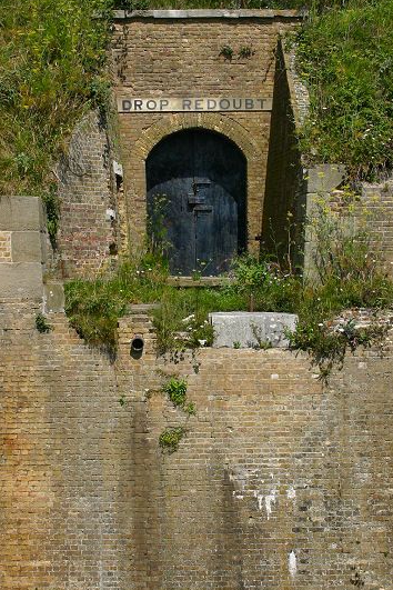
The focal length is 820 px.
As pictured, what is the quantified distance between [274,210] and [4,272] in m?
4.69

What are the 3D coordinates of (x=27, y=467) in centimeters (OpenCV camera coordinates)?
(-188, 191, 906)

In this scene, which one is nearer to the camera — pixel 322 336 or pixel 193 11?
pixel 322 336

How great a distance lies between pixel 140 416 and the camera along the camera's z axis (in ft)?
29.8

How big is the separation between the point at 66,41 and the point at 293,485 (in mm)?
6961

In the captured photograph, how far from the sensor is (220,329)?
924cm

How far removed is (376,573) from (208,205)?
6.32 metres

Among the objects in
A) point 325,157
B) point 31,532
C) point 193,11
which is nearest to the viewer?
point 31,532

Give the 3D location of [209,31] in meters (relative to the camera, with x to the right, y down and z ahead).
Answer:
(0.20, -4.11, 12.75)

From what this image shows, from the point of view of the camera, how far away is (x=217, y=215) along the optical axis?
43.1 ft

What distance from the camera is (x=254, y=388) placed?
9189mm

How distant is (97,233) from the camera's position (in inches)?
425

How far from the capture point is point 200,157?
12994 mm

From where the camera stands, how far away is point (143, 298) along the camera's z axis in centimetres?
962

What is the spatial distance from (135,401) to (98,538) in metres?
1.55

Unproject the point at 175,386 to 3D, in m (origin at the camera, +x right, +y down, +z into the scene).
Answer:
(-0.23, 1.01, 9.10)

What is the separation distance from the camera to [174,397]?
9.08 metres

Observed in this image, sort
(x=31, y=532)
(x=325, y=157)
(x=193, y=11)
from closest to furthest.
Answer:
(x=31, y=532) < (x=325, y=157) < (x=193, y=11)

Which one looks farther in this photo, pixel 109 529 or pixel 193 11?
pixel 193 11

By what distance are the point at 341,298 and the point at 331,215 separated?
1.33m

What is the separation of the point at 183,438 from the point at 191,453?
19cm

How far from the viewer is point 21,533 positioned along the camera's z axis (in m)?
9.00
